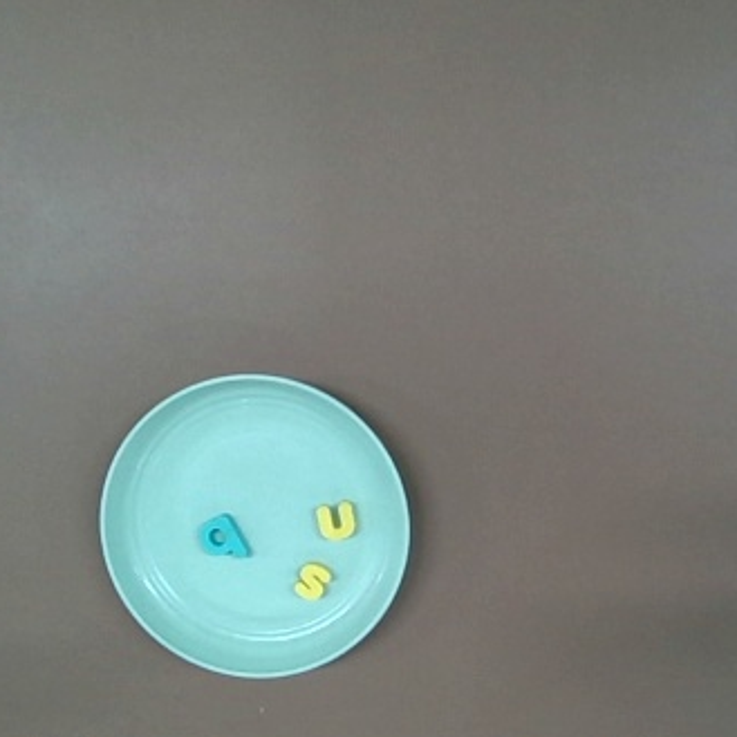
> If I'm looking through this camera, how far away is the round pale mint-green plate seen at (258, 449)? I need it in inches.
22.2
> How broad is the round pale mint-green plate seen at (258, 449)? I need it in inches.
7.8
